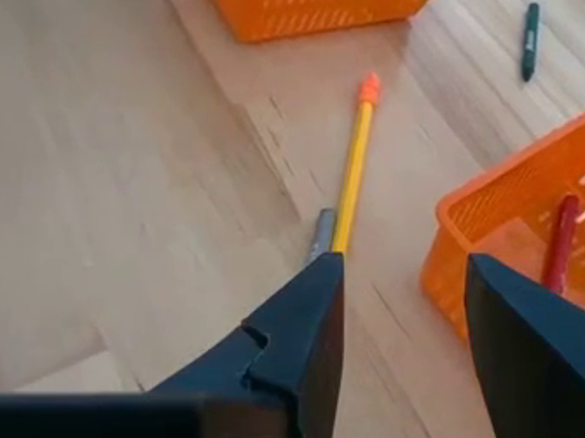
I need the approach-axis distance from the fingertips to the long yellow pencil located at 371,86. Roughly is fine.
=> 8 inches
